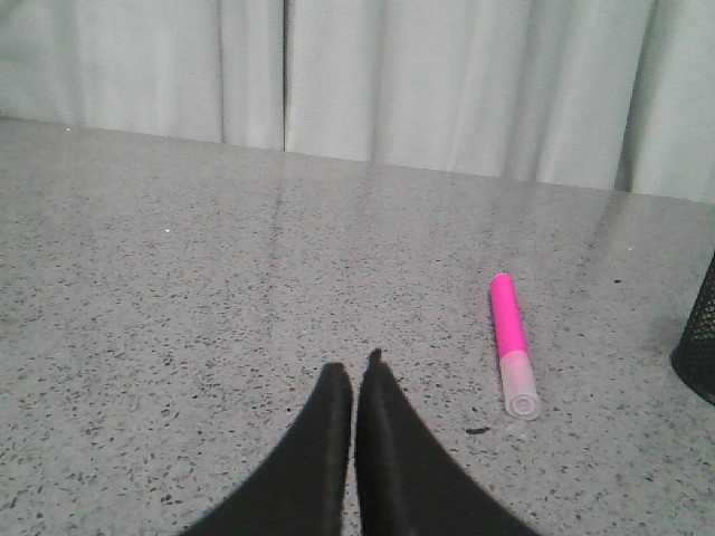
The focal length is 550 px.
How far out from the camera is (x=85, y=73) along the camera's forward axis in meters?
0.627

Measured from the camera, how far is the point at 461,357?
11.58 inches

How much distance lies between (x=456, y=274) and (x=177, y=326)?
0.638ft

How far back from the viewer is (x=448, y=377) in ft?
0.906

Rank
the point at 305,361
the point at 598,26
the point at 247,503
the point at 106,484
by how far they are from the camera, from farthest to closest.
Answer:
the point at 598,26, the point at 305,361, the point at 106,484, the point at 247,503

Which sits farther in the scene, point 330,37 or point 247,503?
point 330,37

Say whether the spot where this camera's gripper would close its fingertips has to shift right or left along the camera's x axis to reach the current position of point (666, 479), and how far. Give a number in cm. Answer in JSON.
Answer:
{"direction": "right", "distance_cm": 12.7}

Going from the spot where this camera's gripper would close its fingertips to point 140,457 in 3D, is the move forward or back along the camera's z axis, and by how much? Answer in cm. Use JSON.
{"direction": "forward", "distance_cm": 9.3}

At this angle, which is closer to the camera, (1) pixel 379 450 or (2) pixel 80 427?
(1) pixel 379 450

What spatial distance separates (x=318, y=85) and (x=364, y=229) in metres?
0.244

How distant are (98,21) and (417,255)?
17.86 inches

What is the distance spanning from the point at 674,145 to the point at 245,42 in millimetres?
503

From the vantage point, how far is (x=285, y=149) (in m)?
0.655

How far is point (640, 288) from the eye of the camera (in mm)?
404

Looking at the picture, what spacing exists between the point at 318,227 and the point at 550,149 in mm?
347

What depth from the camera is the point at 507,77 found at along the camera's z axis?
61.5 centimetres

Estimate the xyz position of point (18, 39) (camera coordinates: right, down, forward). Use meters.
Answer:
(-0.375, -0.228, 0.613)

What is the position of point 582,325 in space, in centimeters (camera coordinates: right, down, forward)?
(13.9, 4.9, 34.3)

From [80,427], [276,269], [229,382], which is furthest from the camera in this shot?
[276,269]

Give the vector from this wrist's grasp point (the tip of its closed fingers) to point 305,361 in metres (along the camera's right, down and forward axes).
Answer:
(-0.026, 0.025, 0.159)

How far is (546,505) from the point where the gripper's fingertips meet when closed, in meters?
0.134

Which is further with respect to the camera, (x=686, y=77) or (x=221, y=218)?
(x=686, y=77)

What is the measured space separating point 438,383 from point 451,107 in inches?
17.09

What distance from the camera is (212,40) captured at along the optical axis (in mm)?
607

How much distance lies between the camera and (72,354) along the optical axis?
26.1 centimetres

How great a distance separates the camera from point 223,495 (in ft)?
0.648

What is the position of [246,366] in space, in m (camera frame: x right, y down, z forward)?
(-0.054, 0.058, 0.266)
